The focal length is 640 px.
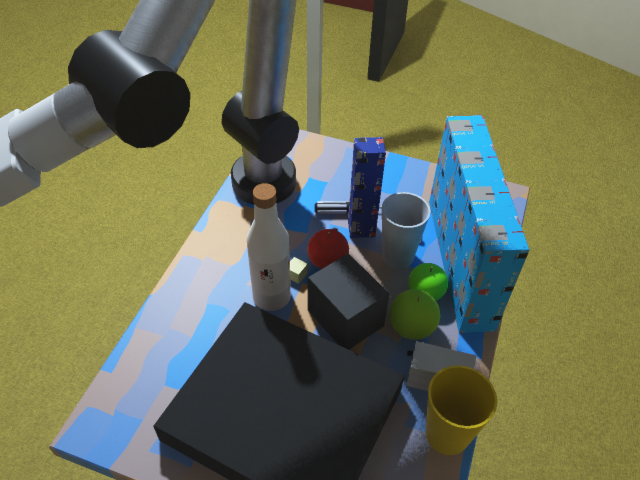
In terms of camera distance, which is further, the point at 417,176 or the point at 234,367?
the point at 417,176

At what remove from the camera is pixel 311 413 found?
832 millimetres

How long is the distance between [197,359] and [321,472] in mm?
260

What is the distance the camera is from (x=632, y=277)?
2.199 metres

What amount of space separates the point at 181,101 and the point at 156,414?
44.2 cm

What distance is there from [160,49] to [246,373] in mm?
435

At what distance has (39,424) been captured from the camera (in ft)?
5.981

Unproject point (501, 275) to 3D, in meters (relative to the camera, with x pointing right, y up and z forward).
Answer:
(0.244, -0.048, 0.864)

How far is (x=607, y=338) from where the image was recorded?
2.039 metres

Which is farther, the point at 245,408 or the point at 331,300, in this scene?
the point at 331,300

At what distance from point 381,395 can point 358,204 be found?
1.042 feet

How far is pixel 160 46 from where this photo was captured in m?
0.660

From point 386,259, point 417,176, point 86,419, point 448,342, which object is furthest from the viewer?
point 417,176

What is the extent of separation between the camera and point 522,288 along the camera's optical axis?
2161 millimetres

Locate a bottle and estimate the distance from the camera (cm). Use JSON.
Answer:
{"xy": [268, 252], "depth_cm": 88.5}

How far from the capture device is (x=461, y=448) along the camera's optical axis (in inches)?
32.58

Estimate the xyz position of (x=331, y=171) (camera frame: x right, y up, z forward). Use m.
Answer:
(0.021, 0.128, 1.196)

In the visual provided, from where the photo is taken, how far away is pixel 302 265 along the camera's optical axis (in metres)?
1.018
